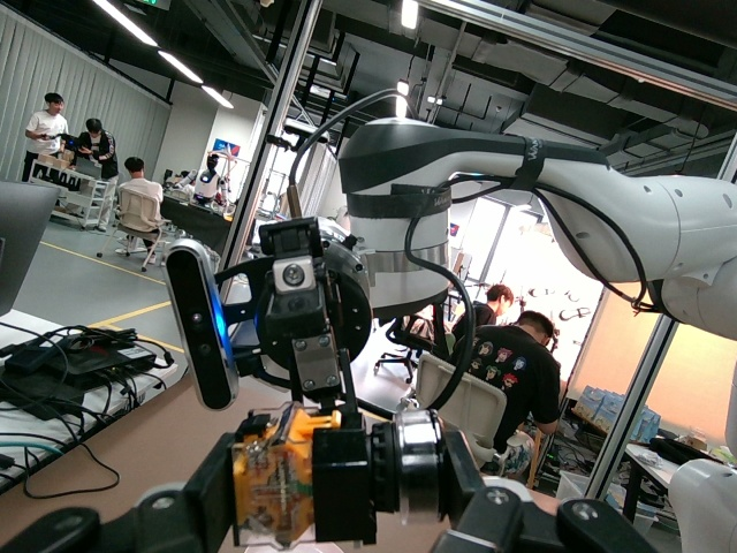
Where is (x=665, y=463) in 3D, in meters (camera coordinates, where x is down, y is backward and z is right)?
(0.847, -2.055, 1.361)

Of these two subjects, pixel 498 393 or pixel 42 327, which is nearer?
pixel 42 327

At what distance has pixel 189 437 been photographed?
3.200 ft

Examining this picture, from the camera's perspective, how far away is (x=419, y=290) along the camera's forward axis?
397 mm

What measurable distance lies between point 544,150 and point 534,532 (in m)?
0.355

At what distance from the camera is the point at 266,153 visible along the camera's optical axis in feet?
3.798

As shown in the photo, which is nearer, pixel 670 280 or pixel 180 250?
pixel 180 250

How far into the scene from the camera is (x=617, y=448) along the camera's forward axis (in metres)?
1.256

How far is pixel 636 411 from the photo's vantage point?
125.2 centimetres

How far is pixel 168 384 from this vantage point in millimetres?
1181

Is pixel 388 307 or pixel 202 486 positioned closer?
pixel 202 486

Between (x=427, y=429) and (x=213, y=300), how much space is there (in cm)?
14.3

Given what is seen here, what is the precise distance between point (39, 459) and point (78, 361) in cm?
30.0

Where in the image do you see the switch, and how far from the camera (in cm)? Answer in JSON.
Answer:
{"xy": [328, 470], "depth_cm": 12.9}

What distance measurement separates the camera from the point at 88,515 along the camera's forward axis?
105 millimetres

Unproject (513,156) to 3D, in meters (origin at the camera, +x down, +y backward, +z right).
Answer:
(-0.110, -0.389, 0.123)

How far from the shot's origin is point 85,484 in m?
0.736

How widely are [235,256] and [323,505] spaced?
3.711ft
